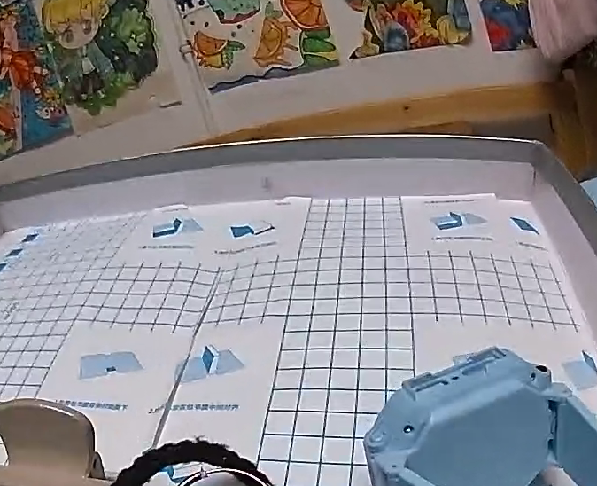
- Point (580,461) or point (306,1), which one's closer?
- point (580,461)
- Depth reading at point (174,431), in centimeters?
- 16.8 cm
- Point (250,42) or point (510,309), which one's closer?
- point (510,309)
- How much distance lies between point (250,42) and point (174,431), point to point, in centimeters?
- 94.8 cm
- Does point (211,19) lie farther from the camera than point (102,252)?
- yes
